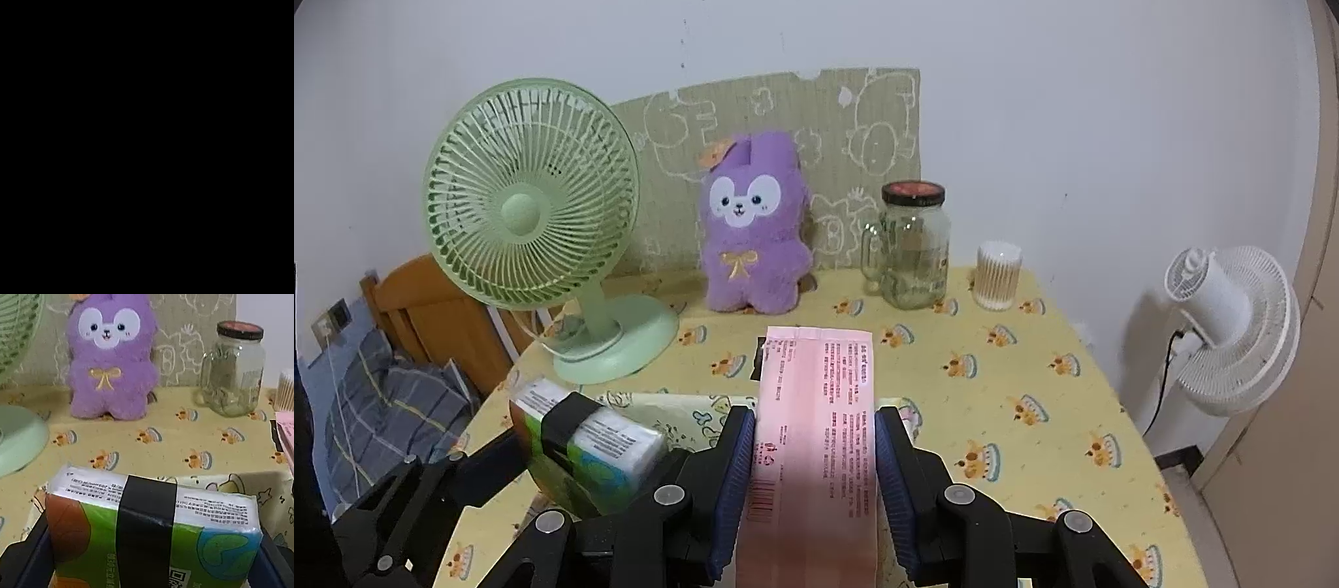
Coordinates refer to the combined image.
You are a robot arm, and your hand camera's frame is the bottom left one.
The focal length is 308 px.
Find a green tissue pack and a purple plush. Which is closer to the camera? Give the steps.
Green tissue pack: at (159, 544), depth ≈ 9.1 cm
Purple plush: at (111, 353), depth ≈ 42.2 cm
Comparison: 9.1 < 42.2
Closer: green tissue pack
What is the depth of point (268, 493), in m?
0.214
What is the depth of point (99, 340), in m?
0.422
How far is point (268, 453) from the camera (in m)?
0.394
